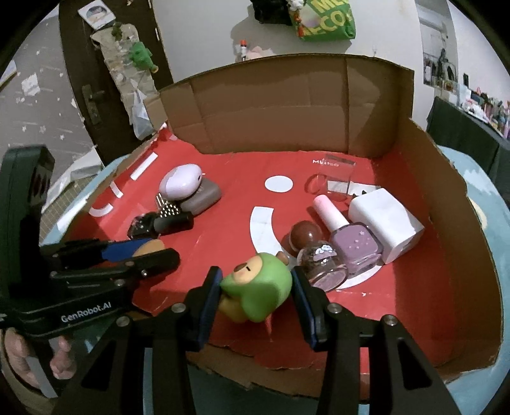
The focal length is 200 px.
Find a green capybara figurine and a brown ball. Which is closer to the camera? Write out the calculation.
Green capybara figurine: pixel (259, 292), depth ~ 9.7 cm
Brown ball: pixel (302, 236), depth ~ 13.7 cm
Compare the depths: 9.7 < 13.7
Closer to the camera: green capybara figurine
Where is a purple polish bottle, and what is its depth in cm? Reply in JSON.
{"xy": [350, 239], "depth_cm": 12.9}
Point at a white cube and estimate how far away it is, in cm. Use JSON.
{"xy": [385, 223], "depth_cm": 12.4}
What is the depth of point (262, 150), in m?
0.277
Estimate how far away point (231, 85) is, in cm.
21.3
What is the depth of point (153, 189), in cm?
24.3
